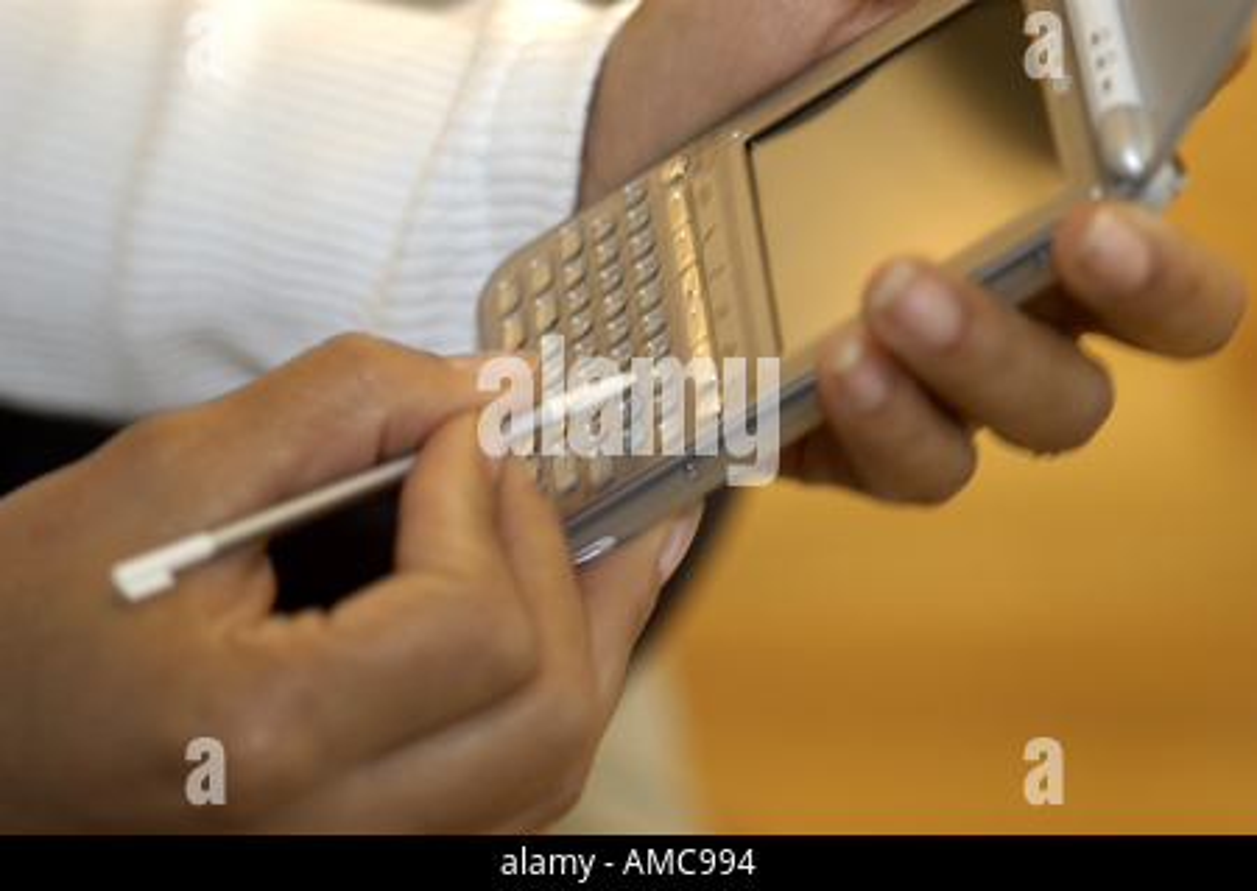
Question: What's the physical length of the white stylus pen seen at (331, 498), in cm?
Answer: Maybe 9.8 centimeters.

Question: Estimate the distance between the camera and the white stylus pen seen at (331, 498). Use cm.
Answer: Roughly 29.1 centimeters.

